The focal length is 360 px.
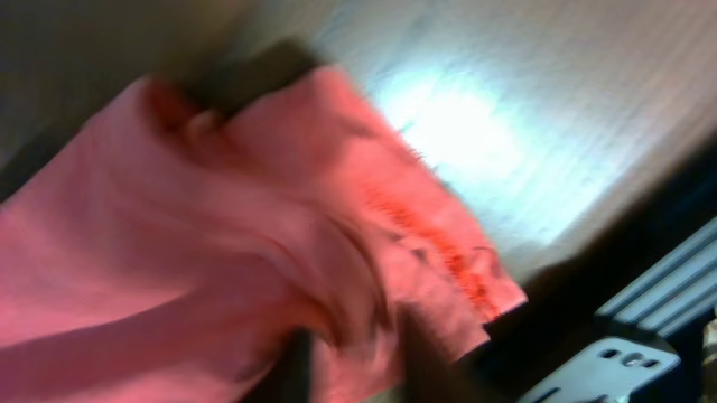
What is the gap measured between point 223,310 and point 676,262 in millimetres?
168

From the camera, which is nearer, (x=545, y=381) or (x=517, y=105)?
(x=517, y=105)

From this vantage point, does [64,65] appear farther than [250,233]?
No

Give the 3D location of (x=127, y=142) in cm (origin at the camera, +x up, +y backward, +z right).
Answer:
(1.3, -8.4, -5.3)

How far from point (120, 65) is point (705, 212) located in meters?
0.19

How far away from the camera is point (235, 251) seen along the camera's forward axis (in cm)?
10.5

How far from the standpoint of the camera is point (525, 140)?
0.373 ft

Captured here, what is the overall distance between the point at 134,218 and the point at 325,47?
0.07m

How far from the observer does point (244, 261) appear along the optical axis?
107 millimetres

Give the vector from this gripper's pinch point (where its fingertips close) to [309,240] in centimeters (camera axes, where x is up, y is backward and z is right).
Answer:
(2.3, -1.2, -1.3)

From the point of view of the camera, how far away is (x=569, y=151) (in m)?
0.12

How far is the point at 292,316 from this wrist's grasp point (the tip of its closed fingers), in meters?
0.03

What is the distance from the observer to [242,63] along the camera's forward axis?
8.5 cm

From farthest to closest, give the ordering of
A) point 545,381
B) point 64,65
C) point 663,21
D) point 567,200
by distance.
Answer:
point 545,381
point 567,200
point 663,21
point 64,65

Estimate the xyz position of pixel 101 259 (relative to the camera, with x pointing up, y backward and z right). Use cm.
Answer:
(-1.6, -9.6, -6.8)

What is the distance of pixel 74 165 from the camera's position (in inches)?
3.38

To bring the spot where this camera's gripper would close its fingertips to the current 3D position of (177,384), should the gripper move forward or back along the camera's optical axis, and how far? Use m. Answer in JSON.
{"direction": "forward", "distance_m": 0.022}

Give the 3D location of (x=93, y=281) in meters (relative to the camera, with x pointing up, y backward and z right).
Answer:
(-0.022, -0.098, -0.072)

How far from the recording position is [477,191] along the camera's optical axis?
0.12 meters

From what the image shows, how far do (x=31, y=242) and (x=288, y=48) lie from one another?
0.267 ft

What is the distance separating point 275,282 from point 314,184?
0.110ft

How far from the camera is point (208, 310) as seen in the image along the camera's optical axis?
0.11m

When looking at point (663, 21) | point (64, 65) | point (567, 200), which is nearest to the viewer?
point (64, 65)

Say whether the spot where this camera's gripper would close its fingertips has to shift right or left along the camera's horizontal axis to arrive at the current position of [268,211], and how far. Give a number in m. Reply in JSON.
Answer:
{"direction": "left", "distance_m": 0.024}

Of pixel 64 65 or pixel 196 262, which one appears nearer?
pixel 64 65

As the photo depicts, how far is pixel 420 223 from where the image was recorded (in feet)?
0.40

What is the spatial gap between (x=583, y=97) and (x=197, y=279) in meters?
0.13
